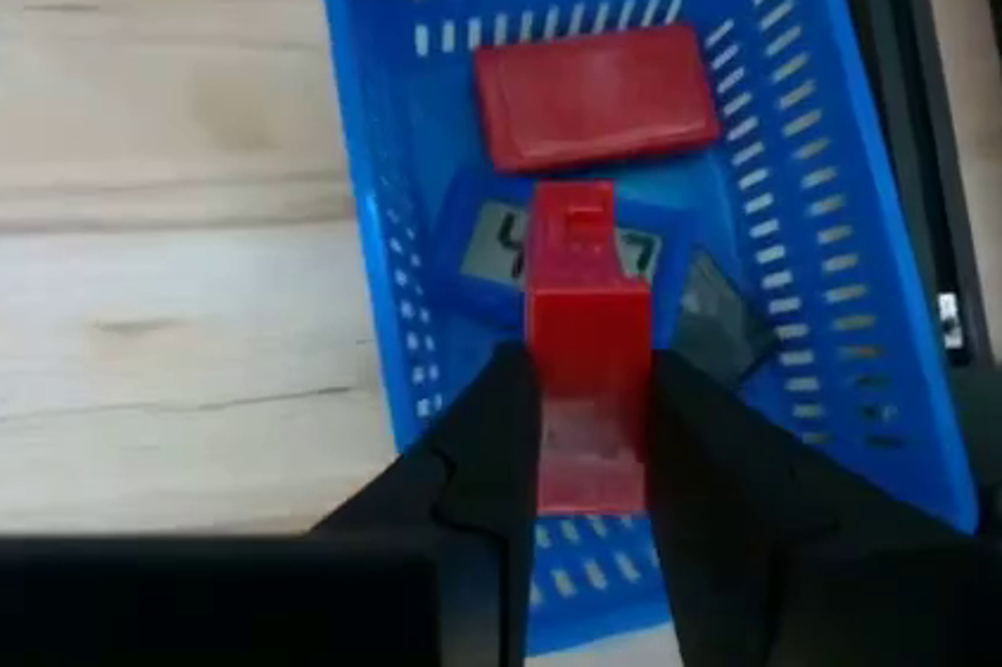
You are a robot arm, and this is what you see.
<question>Does the small red plastic block located at (580, 345) measure under 3 centimetres across? Write 1 for yes and 0 for no.</question>
<answer>1</answer>
<question>which way does the blue slotted basket located at (381, 174) need to move to get to the small red plastic block located at (580, 345)? left or right?</question>
<answer>right</answer>
<question>Judging by the image, which way, down or up, should the blue slotted basket located at (381, 174) go to reach the small red plastic block located at (580, 345)?</question>
<answer>down</answer>
